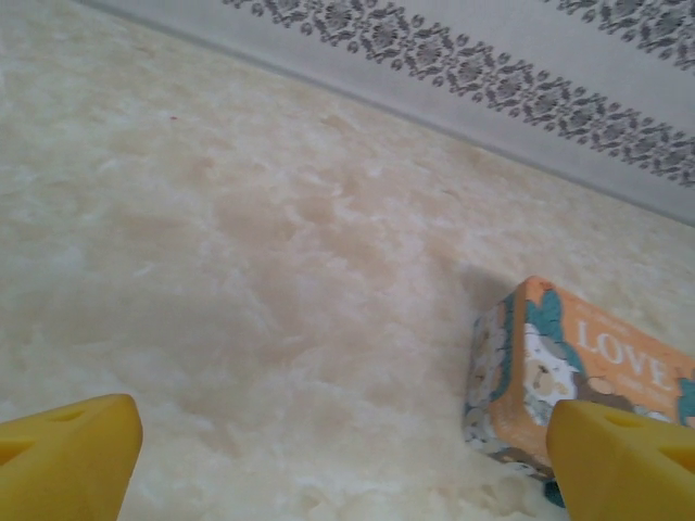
Q1. please estimate depth for the spot at pixel (288, 392)
A1. Around 29.3 cm.

Q2. the spot at pixel (239, 365) vs the spot at pixel (615, 234), which is further away
A2. The spot at pixel (615, 234) is the more distant one.

Q3. Can you tell if the spot at pixel (392, 115) is more than 130 cm away from the camera?
A3. no

Q4. Is it the spot at pixel (310, 18) or the spot at pixel (52, 86) that's closer to the camera?
A4. The spot at pixel (52, 86) is nearer.

